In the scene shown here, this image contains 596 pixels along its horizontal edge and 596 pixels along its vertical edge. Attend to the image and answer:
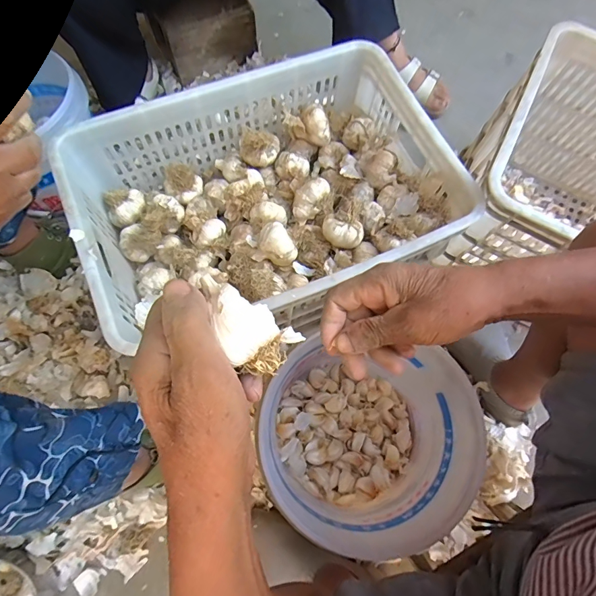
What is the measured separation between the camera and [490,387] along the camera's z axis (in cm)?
67.2

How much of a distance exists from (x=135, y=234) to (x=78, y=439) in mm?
357

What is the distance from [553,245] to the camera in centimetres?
53.5

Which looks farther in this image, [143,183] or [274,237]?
[143,183]

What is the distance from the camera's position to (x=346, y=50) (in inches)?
24.42

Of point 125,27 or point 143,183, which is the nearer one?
point 143,183

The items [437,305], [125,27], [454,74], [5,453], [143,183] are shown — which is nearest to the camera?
[437,305]

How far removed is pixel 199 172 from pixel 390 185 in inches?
13.58

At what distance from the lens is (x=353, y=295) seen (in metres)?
0.294

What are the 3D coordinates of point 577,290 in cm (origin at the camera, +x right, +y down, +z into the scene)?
(19.3, -0.5, 26.7)

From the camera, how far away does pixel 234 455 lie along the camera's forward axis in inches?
7.54

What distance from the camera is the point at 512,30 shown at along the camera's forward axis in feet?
3.361

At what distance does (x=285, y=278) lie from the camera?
23.77 inches

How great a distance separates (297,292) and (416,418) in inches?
13.15

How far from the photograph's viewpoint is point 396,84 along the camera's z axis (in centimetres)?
60.1

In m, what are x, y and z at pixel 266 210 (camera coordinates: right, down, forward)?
(-0.050, -0.140, 0.617)

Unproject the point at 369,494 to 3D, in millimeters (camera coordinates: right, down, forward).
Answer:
(107, 293, 575)

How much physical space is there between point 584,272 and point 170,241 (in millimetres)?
565

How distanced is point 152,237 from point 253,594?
1.797 feet

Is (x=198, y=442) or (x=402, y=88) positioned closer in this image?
(x=198, y=442)

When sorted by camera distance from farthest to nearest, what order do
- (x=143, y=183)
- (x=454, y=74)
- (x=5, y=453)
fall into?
(x=454, y=74)
(x=143, y=183)
(x=5, y=453)

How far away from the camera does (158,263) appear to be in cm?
66.2

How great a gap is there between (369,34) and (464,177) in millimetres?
481
